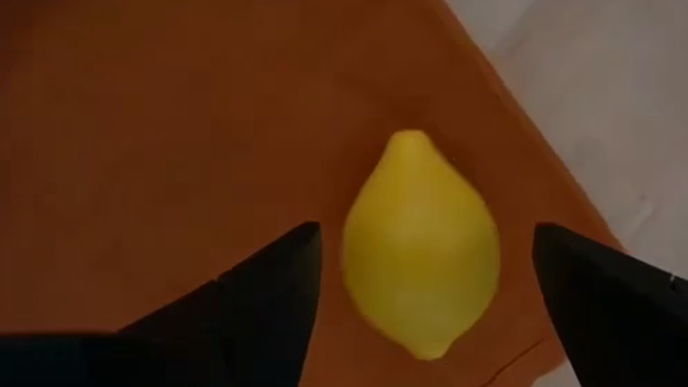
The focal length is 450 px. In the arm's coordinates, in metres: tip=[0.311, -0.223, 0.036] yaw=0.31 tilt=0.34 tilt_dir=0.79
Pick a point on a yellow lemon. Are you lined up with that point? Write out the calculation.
Yellow lemon: pixel (422, 246)
Spot straight below the gripper: (410, 229)
Gap right in the image ≈ 0.003 m
Gap up in the image ≈ -0.005 m
Image right, in the arm's axes = (cos(yaw), sin(yaw)) = (cos(0.31), sin(0.31)) = (0.952, 0.305)
Image up, in the arm's axes = (-sin(yaw), cos(yaw)) = (-0.305, 0.952)
Move = gap right × image right + gap up × image up = 0.003 × (0.952, 0.305) + (-0.005) × (-0.305, 0.952) = (0.004, -0.004) m
New position = tip + move = (0.311, -0.223) + (0.004, -0.004) = (0.315, -0.227) m
Length of the move = √(0.004² + (-0.004)²) = 0.006 m
Lined up (within 0.02 m)? 0.006 < 0.02, so yes
